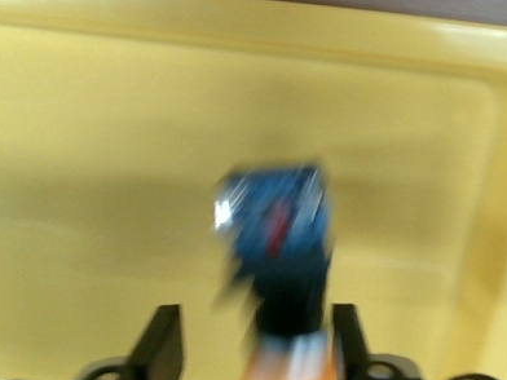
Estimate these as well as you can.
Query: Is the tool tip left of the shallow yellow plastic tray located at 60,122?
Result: no
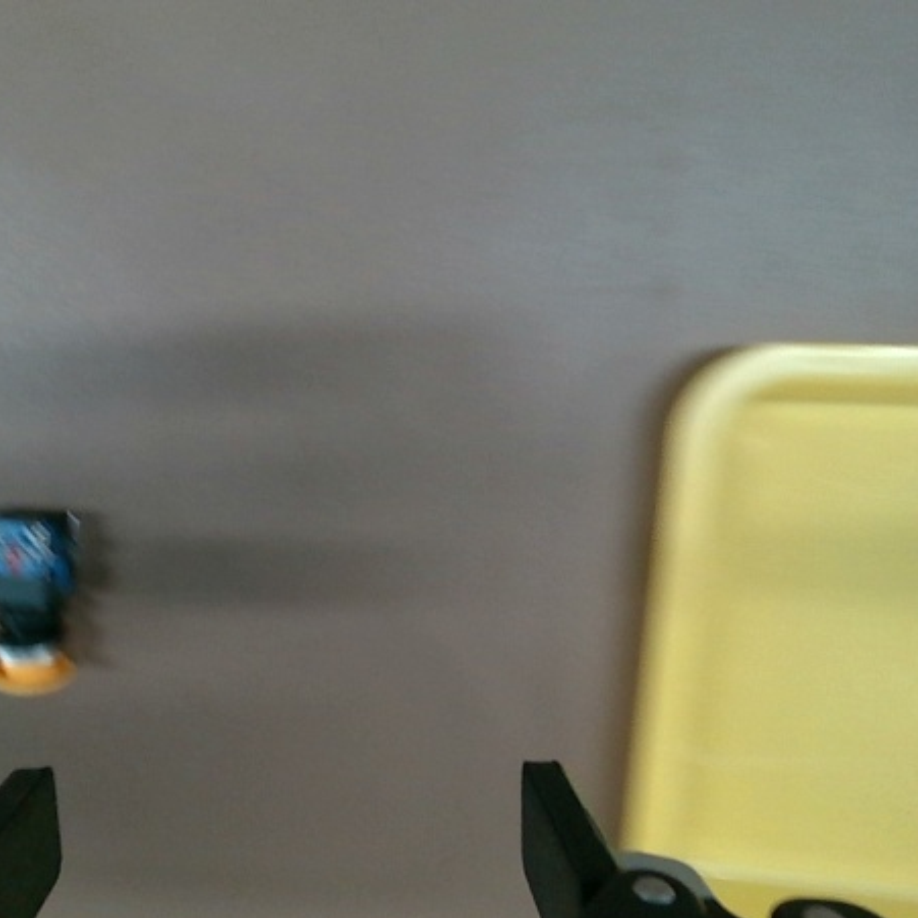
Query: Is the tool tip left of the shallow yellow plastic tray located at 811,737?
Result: yes
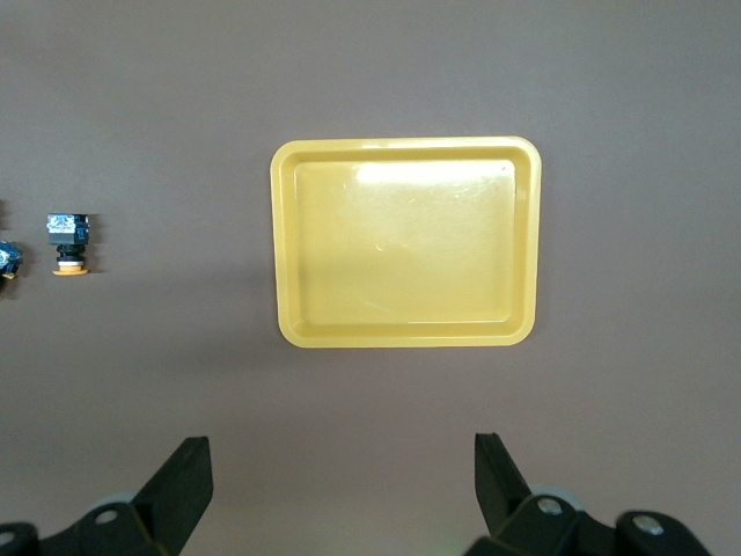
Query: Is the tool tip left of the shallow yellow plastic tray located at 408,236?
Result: yes
